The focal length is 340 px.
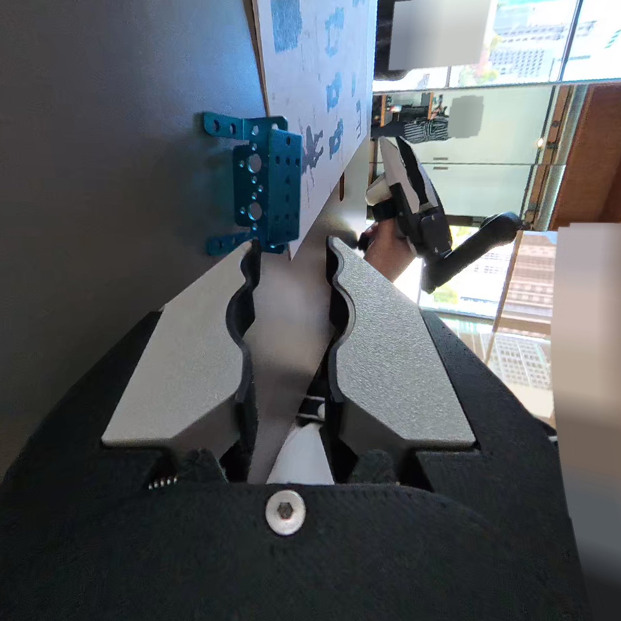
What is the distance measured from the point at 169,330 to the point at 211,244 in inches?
2.56

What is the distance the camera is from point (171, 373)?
0.077m

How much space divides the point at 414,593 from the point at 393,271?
1.398ft

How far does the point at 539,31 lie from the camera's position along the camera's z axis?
2.408m

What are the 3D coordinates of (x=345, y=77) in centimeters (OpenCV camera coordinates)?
(3.2, -21.8, 29.7)

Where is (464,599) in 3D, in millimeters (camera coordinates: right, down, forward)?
(19, 35, 48)

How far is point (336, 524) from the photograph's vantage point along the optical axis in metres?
0.053

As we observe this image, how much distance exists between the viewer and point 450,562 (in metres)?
0.050

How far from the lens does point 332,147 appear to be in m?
0.297

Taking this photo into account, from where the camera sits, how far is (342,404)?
0.073 m

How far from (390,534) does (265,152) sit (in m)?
0.130

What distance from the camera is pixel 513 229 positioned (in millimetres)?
356

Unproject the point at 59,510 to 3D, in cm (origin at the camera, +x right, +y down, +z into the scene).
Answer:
(-4.0, 3.1, 5.6)

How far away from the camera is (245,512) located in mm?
54

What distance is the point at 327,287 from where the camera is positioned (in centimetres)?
35.6
